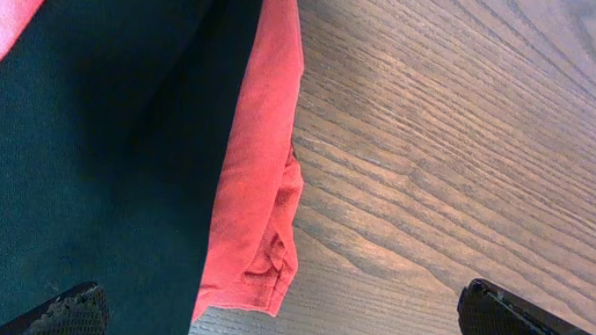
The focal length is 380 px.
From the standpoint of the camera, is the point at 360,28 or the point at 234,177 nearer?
the point at 234,177

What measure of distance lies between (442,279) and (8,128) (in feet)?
0.893

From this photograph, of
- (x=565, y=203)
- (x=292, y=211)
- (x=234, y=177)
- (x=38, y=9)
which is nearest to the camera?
(x=38, y=9)

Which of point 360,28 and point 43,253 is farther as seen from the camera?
point 360,28

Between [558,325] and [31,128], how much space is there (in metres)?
0.183

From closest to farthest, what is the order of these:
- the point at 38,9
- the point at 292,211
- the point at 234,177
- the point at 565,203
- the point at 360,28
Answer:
the point at 38,9 < the point at 234,177 < the point at 292,211 < the point at 360,28 < the point at 565,203

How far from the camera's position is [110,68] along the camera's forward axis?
160mm

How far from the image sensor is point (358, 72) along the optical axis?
0.243 m

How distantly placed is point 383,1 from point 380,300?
19.9 centimetres

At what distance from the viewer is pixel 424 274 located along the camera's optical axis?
0.268 metres

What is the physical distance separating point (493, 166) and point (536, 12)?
127mm

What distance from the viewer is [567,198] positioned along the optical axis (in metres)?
0.318

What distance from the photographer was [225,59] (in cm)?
19.0

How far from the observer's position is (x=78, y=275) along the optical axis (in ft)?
0.551

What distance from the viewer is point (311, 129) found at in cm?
23.3

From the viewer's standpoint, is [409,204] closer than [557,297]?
Yes

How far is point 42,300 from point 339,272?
0.162m

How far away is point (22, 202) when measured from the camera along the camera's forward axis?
0.502ft

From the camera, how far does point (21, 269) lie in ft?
0.519

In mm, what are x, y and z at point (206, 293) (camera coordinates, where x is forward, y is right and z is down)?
(202, -50, 69)

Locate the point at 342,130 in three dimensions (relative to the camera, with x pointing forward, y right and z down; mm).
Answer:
(241, 28, -24)

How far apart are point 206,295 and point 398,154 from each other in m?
0.150

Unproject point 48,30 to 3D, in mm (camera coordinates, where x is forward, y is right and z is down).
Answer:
(147, -101, -55)
